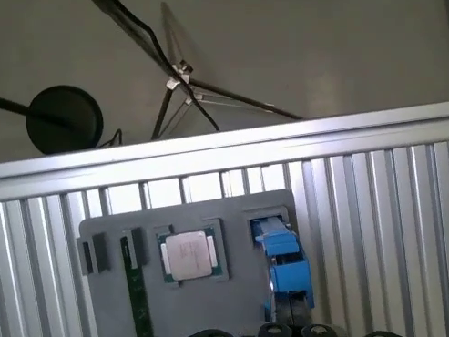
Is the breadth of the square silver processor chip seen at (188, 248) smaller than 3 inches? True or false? True
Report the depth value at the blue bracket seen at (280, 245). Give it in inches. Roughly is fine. In this image, the depth of the blue bracket seen at (280, 245) is roughly 8 inches.
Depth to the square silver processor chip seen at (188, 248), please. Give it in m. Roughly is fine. The square silver processor chip seen at (188, 248) has a depth from the camera of 0.34 metres.
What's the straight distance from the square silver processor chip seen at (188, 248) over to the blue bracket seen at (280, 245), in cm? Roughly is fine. Straight-line distance, the square silver processor chip seen at (188, 248) to the blue bracket seen at (280, 245): 16 centimetres.
